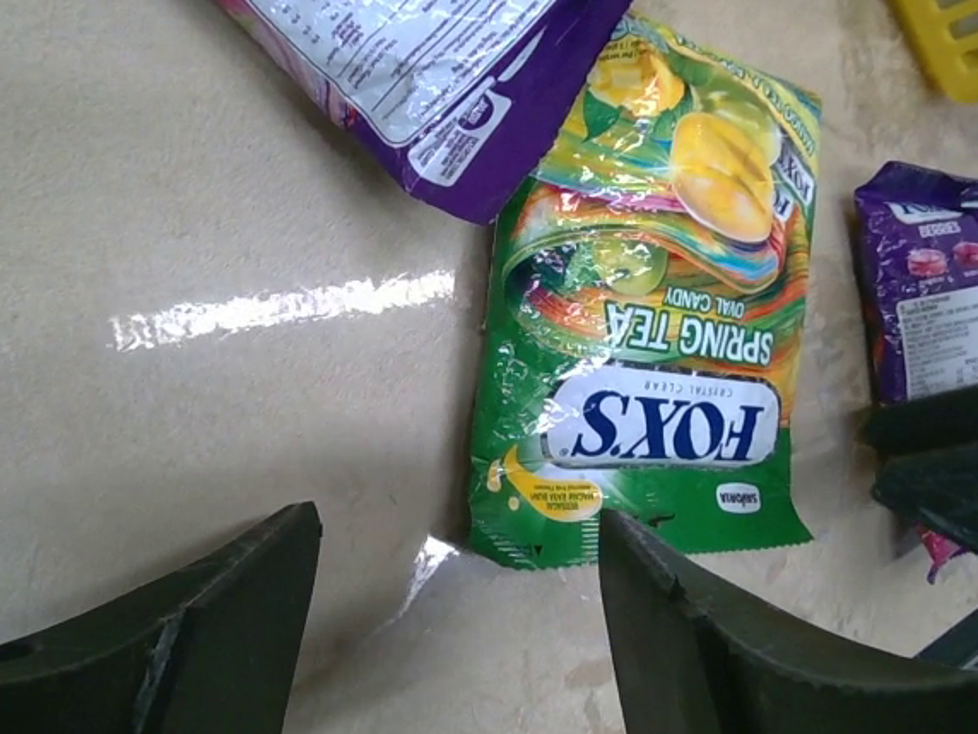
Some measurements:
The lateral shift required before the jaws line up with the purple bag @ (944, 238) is 19.3 centimeters to the right.
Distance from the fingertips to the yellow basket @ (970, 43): 30.8 centimeters.
